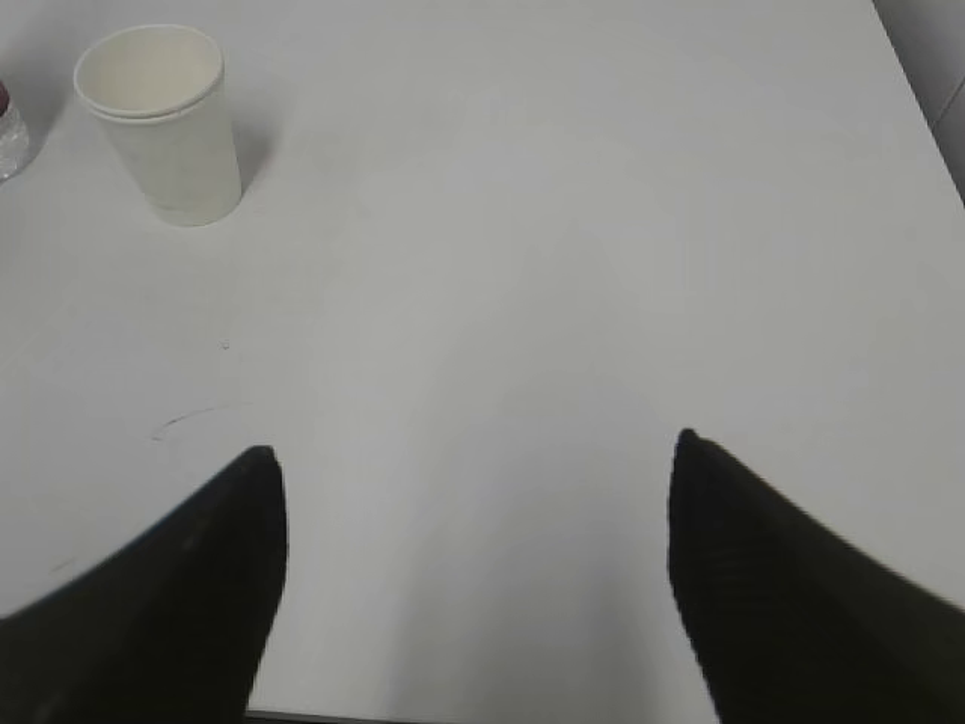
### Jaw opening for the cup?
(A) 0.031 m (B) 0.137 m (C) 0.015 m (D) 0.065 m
(D) 0.065 m

